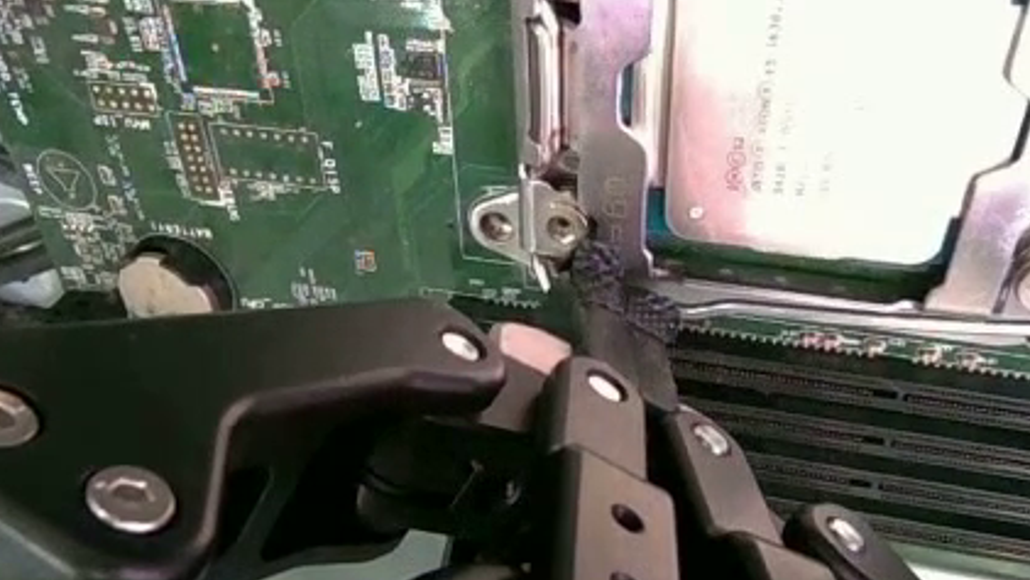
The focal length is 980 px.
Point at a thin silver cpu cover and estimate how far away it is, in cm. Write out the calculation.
Pixel: (842, 99)
Opposite edges: (674, 87), (1026, 108)
Apparent span = sqrt((1026 - 674)^2 + (108 - 87)^2) = 353 px
Physical span ≈ 4.3 cm
Distance from the camera = focal length * physical span / apparent span = 980 * 4.3 / 353 = 11.9 cm
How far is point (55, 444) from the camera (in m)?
0.07
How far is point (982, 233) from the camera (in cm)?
12.9
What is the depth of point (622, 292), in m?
0.15
